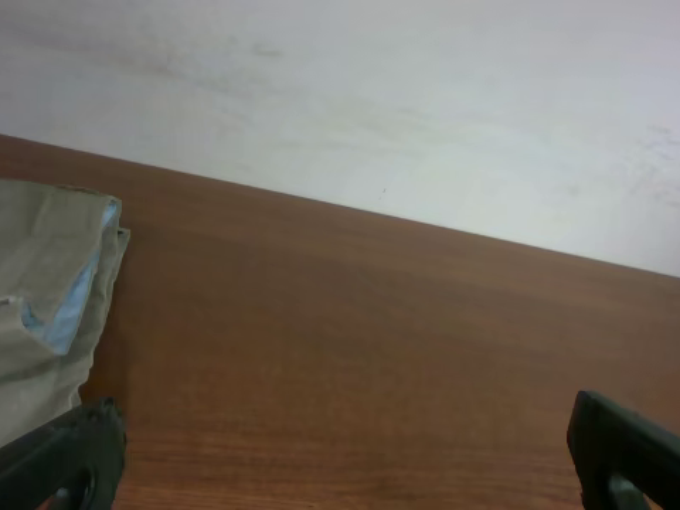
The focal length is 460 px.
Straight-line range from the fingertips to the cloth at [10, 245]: 35.3 centimetres.
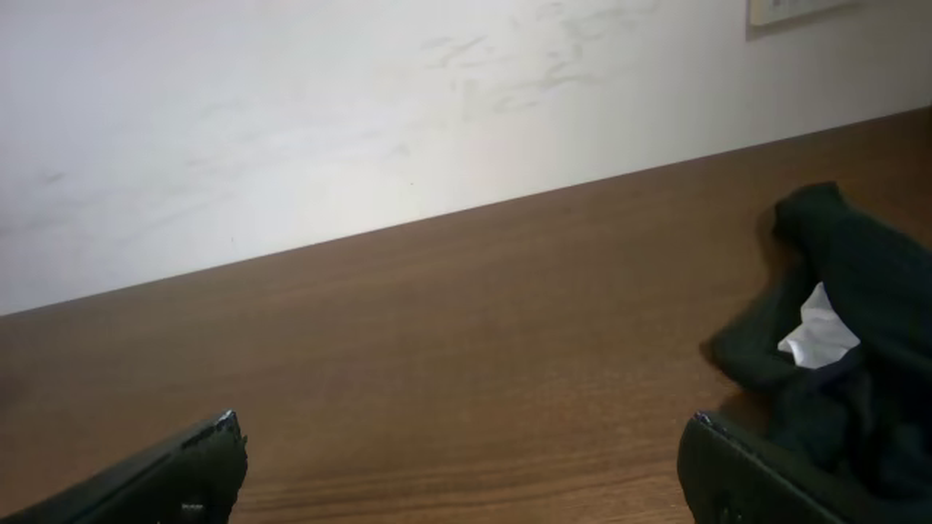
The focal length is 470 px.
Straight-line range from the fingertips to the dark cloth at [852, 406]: 25.4 centimetres.
